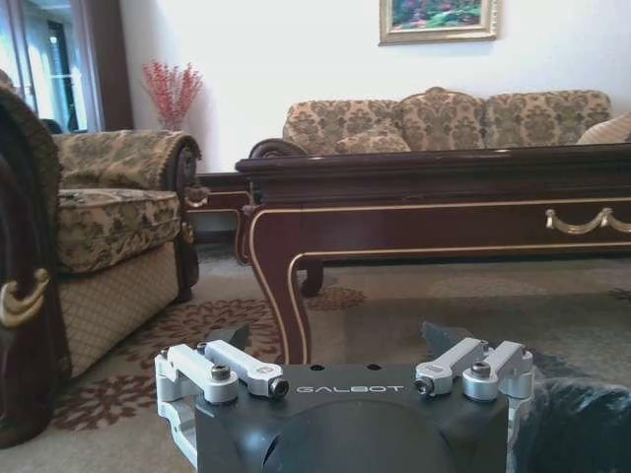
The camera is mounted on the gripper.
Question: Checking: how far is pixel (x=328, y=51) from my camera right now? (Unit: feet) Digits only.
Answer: 8.7

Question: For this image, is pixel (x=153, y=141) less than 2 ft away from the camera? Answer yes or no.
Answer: no

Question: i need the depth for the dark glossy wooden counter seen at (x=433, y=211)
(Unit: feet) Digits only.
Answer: 2.6

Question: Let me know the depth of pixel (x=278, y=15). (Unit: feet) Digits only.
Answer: 8.6

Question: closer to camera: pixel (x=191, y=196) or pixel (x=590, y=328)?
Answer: pixel (x=590, y=328)

